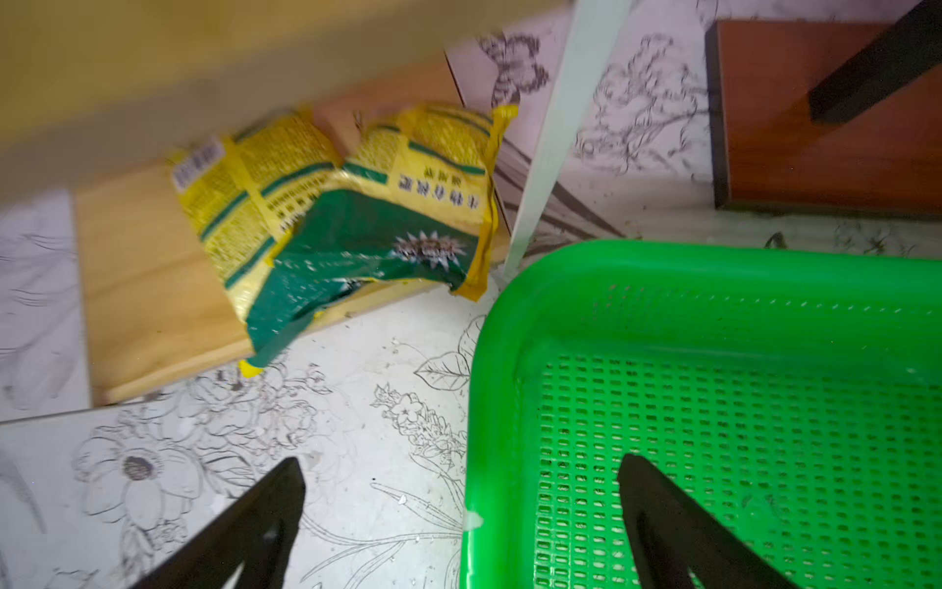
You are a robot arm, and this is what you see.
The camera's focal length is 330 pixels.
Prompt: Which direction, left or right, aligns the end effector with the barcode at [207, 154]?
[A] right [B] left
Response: [B] left

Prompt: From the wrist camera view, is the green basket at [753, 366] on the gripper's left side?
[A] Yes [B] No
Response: [B] No

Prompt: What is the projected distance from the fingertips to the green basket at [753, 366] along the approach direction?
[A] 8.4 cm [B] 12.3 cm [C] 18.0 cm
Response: [B] 12.3 cm

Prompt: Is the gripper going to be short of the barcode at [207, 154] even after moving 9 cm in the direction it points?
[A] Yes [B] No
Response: [A] Yes

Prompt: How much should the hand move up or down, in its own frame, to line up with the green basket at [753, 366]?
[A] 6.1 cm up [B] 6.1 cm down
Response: [B] 6.1 cm down

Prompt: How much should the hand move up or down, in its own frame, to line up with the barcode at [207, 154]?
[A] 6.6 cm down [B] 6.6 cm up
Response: [B] 6.6 cm up

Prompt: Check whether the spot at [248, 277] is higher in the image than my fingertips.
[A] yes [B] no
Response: [A] yes

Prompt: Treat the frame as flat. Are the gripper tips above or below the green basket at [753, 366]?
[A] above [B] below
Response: [B] below

